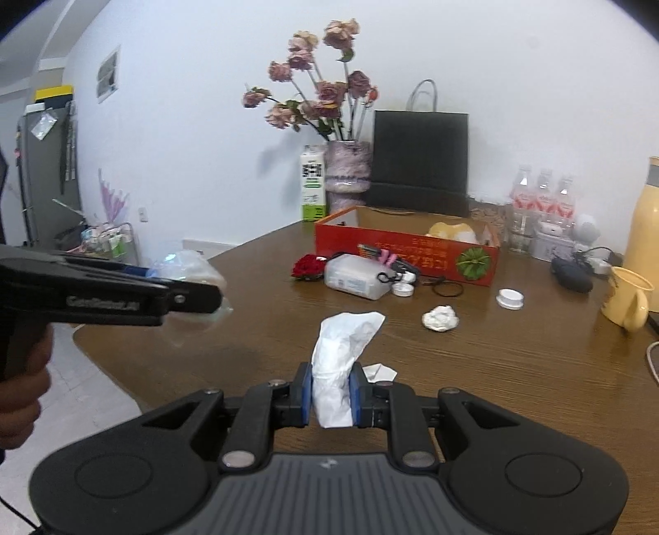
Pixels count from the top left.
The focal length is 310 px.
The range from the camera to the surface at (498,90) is 57.6cm.
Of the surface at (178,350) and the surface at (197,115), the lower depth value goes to the surface at (178,350).
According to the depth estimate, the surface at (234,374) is 28.6cm from the camera.
